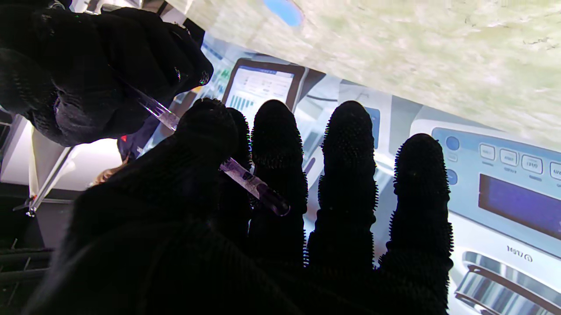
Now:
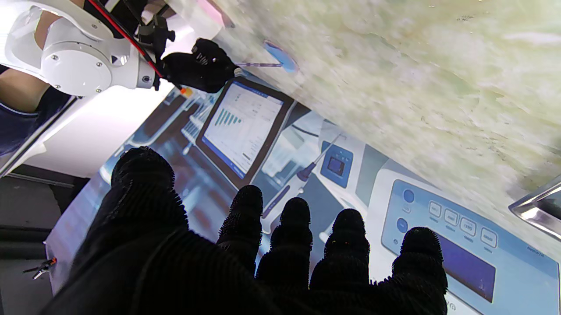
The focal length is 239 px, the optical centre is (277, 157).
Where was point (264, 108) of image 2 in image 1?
[275, 85]
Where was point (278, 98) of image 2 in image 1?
[288, 71]
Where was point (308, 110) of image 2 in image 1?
[322, 74]
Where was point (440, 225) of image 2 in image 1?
[496, 168]
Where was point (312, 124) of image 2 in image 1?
[328, 89]
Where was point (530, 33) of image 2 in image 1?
out of view
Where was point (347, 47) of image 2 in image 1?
out of view
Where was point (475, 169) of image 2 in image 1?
[544, 75]
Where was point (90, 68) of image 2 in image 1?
hidden
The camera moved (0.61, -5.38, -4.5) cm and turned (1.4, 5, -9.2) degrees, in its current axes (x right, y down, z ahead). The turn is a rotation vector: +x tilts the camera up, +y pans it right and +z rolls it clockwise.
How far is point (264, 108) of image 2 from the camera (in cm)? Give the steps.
Same point in image 1: (275, 85)
Lens distortion: small
Without the rotation = (275, 85) rotated by (-1.4, -5, 9.2) degrees = (265, 90)
Parallax in y = 90 - 108 = -18 px
Pixels from centre = 90 - 157 = -67 px
Depth = (focal length * move down - pixels from centre * move ahead) / parallax = (239 * (-5.38) - (-67) * (-4.5)) / (-18) = (-1285.82 - 301.5) / (-18) = -1587.32 / (-18) = 88.2 cm
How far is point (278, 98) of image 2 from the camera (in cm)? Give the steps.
Same point in image 1: (288, 71)
Lens distortion: small
Without the rotation = (288, 71) rotated by (-1.4, -5, 9.2) degrees = (280, 79)
Parallax in y = 79 - 98 = -19 px
Pixels from centre = 79 - 157 = -78 px
Depth = (focal length * move down - pixels from centre * move ahead) / parallax = (239 * (-5.38) - (-78) * (-4.5)) / (-19) = (-1285.82 - 351) / (-19) = -1636.82 / (-19) = 86.1 cm
